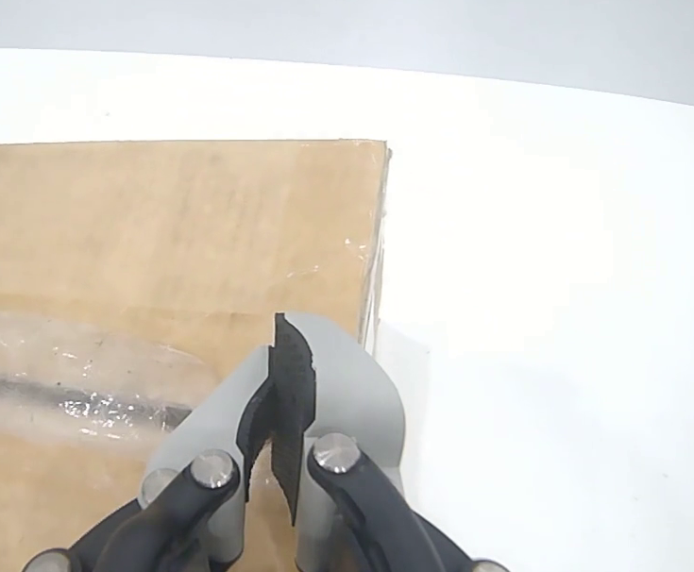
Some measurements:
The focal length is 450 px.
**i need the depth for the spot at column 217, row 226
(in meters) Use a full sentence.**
The camera sees the spot at column 217, row 226 at a depth of 0.18m.

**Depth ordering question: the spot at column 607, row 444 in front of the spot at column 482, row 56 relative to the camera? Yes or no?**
yes

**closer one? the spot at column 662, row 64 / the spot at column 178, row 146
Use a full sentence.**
Of the spot at column 662, row 64 and the spot at column 178, row 146, the camera is closer to the spot at column 178, row 146.

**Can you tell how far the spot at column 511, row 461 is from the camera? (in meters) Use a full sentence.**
The distance between the lens and the spot at column 511, row 461 is 0.28m.

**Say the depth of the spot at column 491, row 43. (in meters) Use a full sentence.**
The camera depth at the spot at column 491, row 43 is 1.41m.

